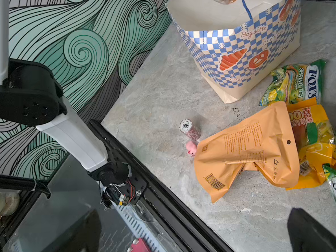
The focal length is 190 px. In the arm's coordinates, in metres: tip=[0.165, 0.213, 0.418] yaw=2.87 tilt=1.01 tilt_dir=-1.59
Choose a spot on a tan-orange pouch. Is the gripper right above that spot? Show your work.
Tan-orange pouch: at (246, 149)
Going straight down, the gripper lands at: (260, 219)
Error right in the picture ~ -0.001 m
Error up in the picture ~ 0.131 m
Picture right, in the arm's axes = (cos(yaw), sin(yaw)) = (cos(2.87), sin(2.87)) = (-0.963, 0.268)
Picture up, in the arm's axes = (-sin(yaw), cos(yaw)) = (-0.268, -0.963)
Move = error right * picture right + error up * picture up = -0.001 * (-0.963, 0.268) + 0.131 * (-0.268, -0.963) = (-0.034, -0.126) m
New position = tip + move = (0.165, 0.213) + (-0.034, -0.126) = (0.131, 0.087) m
Distance to move = sqrt((-0.034)**2 + (-0.126)**2) = 0.131 m
Lined up (within 0.02 m)? 0.131 >= 0.02, so no
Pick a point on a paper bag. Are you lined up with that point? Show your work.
Paper bag: at (235, 40)
Going straight down, the gripper lands at: (260, 219)
Error right in the picture ~ 0.022 m (as if seen from straight overhead; perspective puts the point's pixel left of the landing spot)
Error up in the picture ~ 0.271 m
Picture right, in the arm's axes = (cos(yaw), sin(yaw)) = (cos(2.87), sin(2.87)) = (-0.963, 0.268)
Picture up, in the arm's axes = (-sin(yaw), cos(yaw)) = (-0.268, -0.963)
Move = error right * picture right + error up * picture up = 0.022 * (-0.963, 0.268) + 0.271 * (-0.268, -0.963) = (-0.094, -0.255) m
New position = tip + move = (0.165, 0.213) + (-0.094, -0.255) = (0.071, -0.042) m
Distance to move = sqrt((-0.094)**2 + (-0.255)**2) = 0.272 m
Lined up (within 0.02 m)? 0.272 >= 0.02, so no
